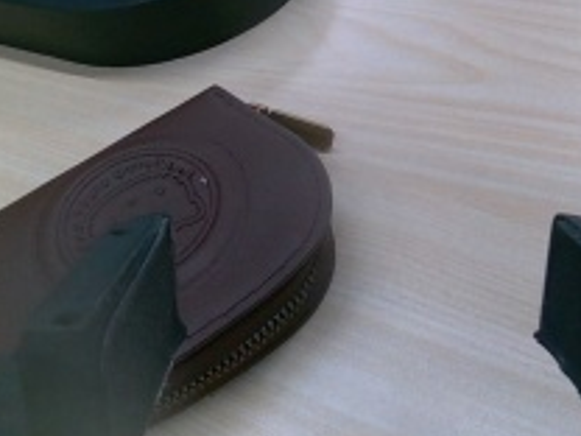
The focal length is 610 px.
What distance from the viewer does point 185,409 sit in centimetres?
16.5

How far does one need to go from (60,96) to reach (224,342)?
0.159m

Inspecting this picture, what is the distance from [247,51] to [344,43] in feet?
0.135

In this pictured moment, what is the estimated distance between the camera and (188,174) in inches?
7.14

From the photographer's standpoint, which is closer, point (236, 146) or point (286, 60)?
point (236, 146)

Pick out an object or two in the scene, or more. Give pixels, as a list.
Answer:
- dark brown leather zip pouch (177, 216)

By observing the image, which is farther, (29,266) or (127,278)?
(29,266)

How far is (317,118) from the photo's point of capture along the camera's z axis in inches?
8.76

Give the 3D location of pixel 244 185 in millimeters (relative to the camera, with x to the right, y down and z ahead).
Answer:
(-13, -9, 175)

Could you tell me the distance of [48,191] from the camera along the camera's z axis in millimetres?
190

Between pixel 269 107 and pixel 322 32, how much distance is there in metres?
0.046

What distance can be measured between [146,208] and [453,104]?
4.42 inches

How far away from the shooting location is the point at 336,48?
9.60 inches

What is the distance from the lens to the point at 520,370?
0.506 ft

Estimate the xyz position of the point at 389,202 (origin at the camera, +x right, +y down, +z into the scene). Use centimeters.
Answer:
(3.2, -0.5, 19.4)

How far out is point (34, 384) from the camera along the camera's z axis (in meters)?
0.069

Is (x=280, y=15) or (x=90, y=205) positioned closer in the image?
(x=90, y=205)

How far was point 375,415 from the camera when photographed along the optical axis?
156 millimetres
